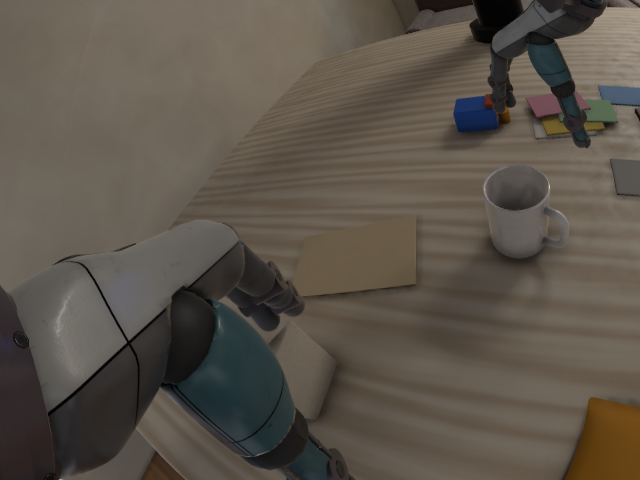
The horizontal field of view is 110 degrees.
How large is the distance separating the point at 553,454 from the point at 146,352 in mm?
374

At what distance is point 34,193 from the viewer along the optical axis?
42.85 inches

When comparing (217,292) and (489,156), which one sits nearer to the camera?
(217,292)

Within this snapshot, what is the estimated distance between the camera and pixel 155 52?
1.511m

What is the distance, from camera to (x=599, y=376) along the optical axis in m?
0.250

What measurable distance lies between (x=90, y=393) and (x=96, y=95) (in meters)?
1.794

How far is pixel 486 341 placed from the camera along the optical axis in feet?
1.161

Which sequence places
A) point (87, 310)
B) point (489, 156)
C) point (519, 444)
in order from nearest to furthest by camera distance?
point (87, 310) < point (519, 444) < point (489, 156)

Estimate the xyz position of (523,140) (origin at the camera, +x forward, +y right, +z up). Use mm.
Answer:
(536, 392, 191)

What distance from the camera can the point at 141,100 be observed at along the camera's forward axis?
58.72 inches

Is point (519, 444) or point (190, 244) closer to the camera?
point (190, 244)

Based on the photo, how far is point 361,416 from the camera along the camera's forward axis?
0.367 m

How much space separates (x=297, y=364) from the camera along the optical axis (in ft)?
1.185

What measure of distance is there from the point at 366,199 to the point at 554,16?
471mm

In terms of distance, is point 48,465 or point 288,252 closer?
point 48,465

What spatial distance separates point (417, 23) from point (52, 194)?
263.8 centimetres

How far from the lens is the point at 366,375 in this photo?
0.403 meters

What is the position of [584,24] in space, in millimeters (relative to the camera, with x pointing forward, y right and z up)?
(201, 258, 211)

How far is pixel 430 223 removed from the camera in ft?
1.713

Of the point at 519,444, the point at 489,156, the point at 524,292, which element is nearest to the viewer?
the point at 519,444

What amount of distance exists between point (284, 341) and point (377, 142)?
57.0cm

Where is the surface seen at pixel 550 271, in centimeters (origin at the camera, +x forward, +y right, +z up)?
(36.2, 30.3, -4.1)

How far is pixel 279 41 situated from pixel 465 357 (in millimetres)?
2636
